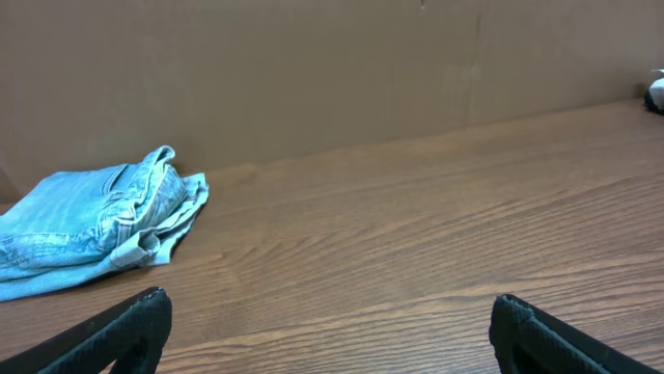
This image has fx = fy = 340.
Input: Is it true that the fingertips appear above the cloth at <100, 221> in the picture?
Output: No.
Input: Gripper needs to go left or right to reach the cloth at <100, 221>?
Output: Left, judging by the image.
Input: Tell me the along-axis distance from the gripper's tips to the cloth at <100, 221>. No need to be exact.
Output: Around 28 centimetres to go.
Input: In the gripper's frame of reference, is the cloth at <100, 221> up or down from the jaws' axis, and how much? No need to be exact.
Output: Move 15 centimetres down.
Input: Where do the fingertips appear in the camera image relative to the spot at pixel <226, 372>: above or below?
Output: The fingertips appear above the spot at pixel <226, 372> in the camera image.
